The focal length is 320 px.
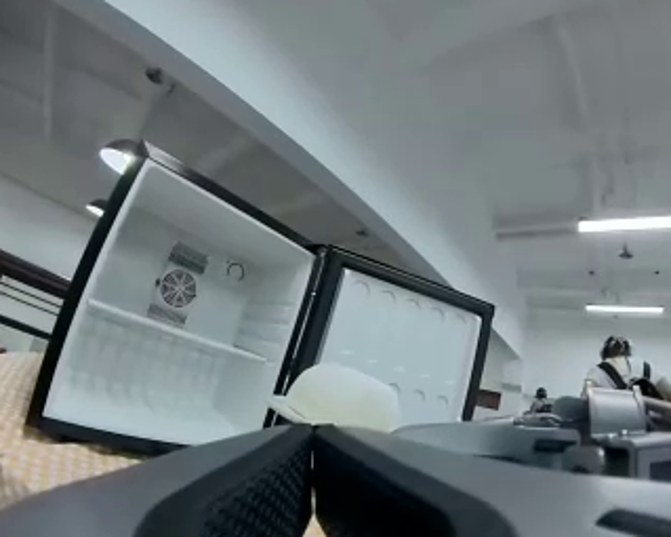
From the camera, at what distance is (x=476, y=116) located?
2.90 m

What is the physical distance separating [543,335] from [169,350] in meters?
6.99

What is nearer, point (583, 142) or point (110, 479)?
point (110, 479)

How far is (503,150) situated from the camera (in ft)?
10.45

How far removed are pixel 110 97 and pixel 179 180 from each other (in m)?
3.41

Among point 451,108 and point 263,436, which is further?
point 451,108

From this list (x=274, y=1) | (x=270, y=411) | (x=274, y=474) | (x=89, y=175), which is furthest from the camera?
(x=89, y=175)

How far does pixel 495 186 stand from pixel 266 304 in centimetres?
382.6

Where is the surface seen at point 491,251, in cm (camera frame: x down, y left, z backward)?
(-23.7, -217.5, -426.8)

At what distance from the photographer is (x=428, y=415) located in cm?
62.3

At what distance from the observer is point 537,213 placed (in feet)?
12.80

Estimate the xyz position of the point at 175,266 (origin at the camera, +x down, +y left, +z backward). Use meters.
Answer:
(-0.005, 0.354, -0.652)

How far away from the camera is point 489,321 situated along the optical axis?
2.280 ft

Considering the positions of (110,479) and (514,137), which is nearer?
(110,479)

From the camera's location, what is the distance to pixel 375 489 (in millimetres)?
75

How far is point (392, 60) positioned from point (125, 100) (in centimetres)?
269.1

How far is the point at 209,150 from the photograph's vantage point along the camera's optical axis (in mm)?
3322

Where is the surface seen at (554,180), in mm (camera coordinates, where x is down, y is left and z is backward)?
(-1030, -2579, -3342)

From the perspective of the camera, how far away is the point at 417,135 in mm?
2885

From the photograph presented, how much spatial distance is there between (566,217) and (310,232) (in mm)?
3565

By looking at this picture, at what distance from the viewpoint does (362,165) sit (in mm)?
2270

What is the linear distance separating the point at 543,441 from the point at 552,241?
5.01 m

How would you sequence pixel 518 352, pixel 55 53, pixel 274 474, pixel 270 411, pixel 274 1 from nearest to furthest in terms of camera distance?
pixel 274 474
pixel 270 411
pixel 274 1
pixel 55 53
pixel 518 352
